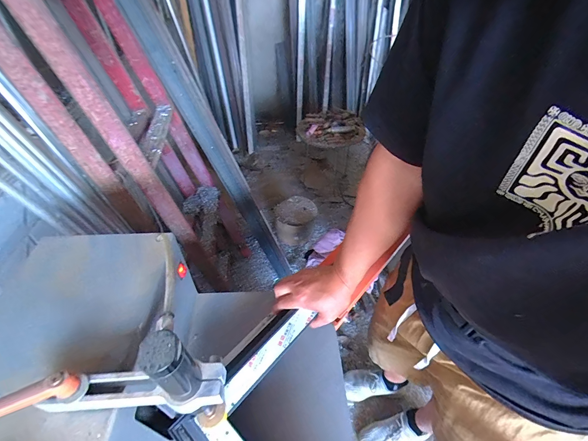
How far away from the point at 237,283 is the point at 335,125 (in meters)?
1.203

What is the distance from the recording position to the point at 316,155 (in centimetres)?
247.1

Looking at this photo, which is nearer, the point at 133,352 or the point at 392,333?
the point at 133,352

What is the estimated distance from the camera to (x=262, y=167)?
252.4cm

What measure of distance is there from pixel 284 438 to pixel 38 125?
0.804m

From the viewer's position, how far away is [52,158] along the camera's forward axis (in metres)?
0.671

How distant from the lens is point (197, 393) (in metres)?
0.314

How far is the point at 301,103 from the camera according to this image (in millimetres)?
2661

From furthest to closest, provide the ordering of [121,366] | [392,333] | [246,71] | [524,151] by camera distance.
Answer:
[246,71] → [392,333] → [121,366] → [524,151]

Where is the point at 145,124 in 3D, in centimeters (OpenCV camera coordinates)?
(-54.1, -34.9, 107.0)

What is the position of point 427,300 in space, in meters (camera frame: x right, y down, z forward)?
(0.201, 0.120, 0.444)

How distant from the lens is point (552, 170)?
204mm

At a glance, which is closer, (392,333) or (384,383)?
(392,333)

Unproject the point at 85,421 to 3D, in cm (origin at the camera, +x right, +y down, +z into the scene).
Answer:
(-22.6, 21.8, 31.9)

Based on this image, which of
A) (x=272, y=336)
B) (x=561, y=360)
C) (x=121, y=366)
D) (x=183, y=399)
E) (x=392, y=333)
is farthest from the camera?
(x=392, y=333)

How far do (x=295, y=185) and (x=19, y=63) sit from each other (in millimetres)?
1809

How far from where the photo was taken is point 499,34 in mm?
201

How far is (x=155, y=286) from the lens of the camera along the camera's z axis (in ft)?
1.429

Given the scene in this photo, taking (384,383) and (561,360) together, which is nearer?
(561,360)

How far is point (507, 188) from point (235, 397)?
46.0cm

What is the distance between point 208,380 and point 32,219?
76.4 cm

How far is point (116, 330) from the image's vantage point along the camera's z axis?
39.4 cm

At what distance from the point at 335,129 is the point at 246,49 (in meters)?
1.254
